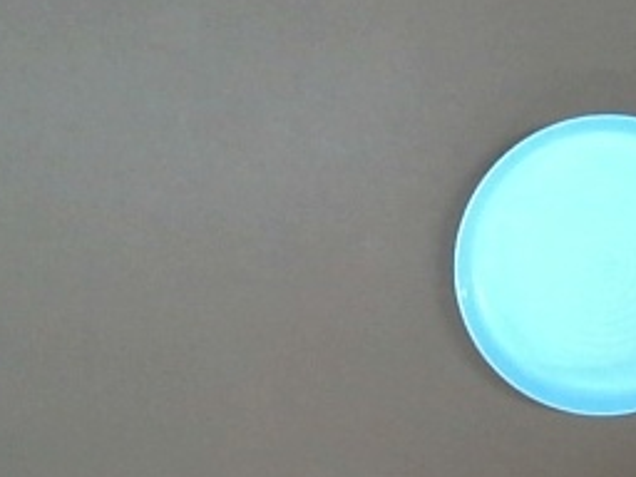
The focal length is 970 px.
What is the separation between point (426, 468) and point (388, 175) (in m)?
0.193

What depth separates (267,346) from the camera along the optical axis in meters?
0.647

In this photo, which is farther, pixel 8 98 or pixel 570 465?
pixel 8 98

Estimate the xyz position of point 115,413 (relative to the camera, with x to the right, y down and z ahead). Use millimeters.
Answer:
(-135, 120, 671)

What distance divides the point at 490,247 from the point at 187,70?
0.733 feet

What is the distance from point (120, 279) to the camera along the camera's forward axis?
0.667m

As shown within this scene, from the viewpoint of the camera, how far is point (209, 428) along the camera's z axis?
25.87 inches

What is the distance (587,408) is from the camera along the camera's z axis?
0.587 meters

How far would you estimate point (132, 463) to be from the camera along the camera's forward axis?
0.670 meters

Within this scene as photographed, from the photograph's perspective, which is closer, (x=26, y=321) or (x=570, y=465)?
(x=570, y=465)

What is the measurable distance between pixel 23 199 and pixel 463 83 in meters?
0.299

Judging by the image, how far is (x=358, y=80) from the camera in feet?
2.062

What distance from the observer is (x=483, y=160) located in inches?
24.11

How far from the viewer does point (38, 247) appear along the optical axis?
2.227 feet

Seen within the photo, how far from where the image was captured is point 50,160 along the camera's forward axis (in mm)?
675

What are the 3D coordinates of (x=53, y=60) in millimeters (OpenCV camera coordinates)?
(-165, -110, 672)

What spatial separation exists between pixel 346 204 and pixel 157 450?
21.2 centimetres

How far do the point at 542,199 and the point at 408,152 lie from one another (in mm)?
90

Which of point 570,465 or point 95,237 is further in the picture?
point 95,237

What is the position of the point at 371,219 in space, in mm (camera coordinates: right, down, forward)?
(36, -11, 629)

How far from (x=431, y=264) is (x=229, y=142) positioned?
0.151m
